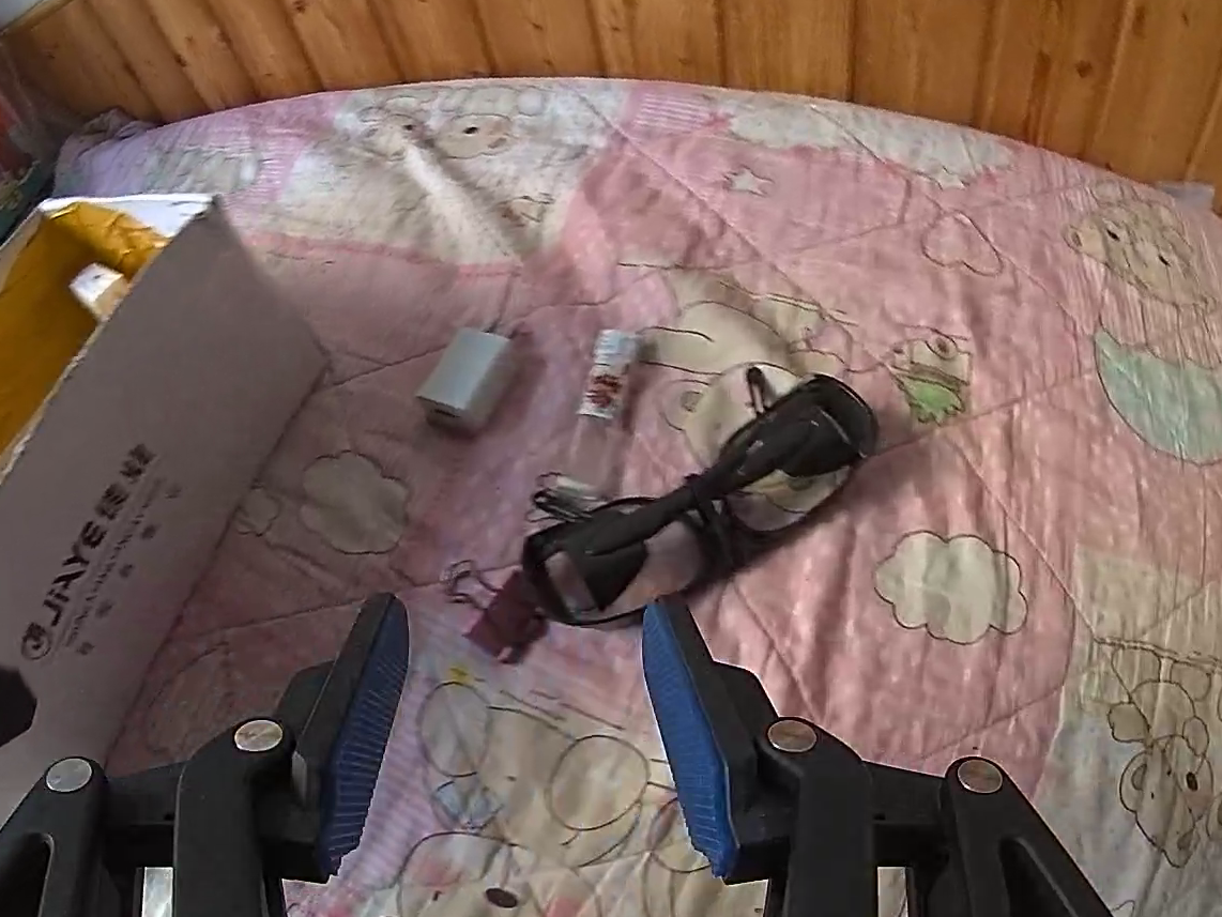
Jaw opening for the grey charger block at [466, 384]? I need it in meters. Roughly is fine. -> About 0.03 meters.
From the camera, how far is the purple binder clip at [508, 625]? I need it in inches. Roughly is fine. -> Around 9 inches.
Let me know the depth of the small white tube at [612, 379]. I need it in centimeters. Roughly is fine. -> About 28 centimeters.
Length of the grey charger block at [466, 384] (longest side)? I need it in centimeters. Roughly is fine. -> close to 5 centimeters
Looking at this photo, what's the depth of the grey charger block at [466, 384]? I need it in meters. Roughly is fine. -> Its depth is about 0.29 meters.
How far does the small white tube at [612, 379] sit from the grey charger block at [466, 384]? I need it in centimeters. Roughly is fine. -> Approximately 6 centimeters.
